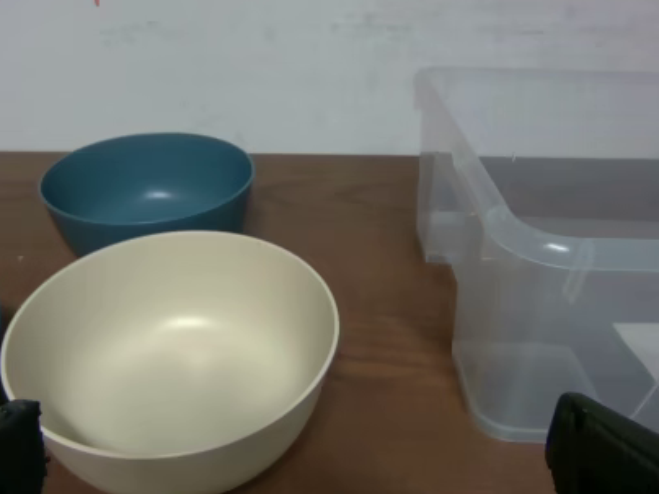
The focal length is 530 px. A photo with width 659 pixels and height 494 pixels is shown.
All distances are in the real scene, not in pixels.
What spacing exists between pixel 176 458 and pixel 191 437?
0.079 meters

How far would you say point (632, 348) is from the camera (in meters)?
0.247

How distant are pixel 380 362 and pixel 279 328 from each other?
69mm

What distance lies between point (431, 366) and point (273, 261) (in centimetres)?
11.8

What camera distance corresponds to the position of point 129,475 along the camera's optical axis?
0.206 meters

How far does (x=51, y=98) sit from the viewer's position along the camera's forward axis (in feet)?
1.804

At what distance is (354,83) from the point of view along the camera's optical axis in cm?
55.9

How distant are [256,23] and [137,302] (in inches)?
12.98

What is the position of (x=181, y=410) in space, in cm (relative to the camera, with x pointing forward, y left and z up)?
(28.9, 8.2, -9.0)

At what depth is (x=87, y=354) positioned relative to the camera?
0.974ft

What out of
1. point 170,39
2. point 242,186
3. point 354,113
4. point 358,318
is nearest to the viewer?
point 358,318

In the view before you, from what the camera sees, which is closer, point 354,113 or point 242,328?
point 242,328

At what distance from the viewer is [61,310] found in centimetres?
28.2

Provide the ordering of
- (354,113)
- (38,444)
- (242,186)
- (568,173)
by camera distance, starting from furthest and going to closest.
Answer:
(354,113), (568,173), (242,186), (38,444)

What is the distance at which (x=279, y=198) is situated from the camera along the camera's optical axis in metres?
0.508

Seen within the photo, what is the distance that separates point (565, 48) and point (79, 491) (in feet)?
1.862

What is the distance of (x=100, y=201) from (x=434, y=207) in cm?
27.9

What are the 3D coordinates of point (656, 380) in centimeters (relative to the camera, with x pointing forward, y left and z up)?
(26.2, -15.3, -6.3)

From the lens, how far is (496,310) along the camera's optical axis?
0.834 feet

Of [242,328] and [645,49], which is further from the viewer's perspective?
[645,49]

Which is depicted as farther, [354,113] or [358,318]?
[354,113]

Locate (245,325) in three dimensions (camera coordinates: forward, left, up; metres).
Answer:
(0.329, 0.053, -0.049)

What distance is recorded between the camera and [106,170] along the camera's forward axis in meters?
0.446
